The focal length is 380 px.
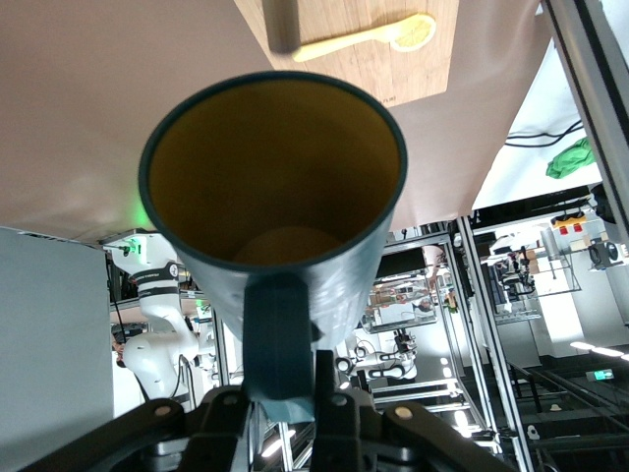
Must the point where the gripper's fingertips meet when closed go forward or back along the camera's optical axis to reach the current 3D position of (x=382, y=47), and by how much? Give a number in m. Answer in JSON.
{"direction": "forward", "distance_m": 0.331}

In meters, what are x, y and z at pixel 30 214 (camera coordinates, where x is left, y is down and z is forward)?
(0.641, -0.057, 0.845)

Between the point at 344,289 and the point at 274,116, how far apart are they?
0.073m

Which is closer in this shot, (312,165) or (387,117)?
(387,117)

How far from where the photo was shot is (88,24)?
0.404 m

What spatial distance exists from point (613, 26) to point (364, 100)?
0.683 m

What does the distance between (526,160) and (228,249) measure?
1129 mm

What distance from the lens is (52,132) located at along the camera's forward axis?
0.571 m

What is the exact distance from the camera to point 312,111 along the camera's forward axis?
0.143 m

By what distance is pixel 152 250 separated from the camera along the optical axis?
3.598 feet

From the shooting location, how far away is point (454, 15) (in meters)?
0.461

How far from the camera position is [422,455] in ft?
0.319

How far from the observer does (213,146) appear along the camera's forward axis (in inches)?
5.81

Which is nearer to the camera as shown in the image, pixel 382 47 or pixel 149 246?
pixel 382 47

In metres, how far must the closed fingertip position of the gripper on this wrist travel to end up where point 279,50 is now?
0.427

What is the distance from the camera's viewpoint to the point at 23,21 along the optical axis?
0.388 m

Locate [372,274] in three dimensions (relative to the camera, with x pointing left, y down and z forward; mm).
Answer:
(-19, 12, 134)

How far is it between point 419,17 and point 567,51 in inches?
6.90

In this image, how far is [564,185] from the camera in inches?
56.28

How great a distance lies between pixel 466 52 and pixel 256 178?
50.7 centimetres

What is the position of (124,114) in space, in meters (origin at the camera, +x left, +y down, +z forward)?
(0.287, -0.187, 0.562)

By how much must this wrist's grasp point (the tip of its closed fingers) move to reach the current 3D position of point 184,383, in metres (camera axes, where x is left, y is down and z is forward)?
(0.355, 0.329, 0.875)

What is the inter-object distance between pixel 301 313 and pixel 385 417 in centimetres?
4.0

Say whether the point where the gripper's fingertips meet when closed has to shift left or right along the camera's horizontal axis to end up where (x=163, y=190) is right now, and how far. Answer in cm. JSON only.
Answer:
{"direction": "left", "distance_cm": 4.1}

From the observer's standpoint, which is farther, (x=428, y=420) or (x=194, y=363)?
(x=194, y=363)

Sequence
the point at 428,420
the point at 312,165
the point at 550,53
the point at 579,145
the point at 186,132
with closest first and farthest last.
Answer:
the point at 428,420 < the point at 186,132 < the point at 312,165 < the point at 550,53 < the point at 579,145

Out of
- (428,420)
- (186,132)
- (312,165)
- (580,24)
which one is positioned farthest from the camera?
(580,24)
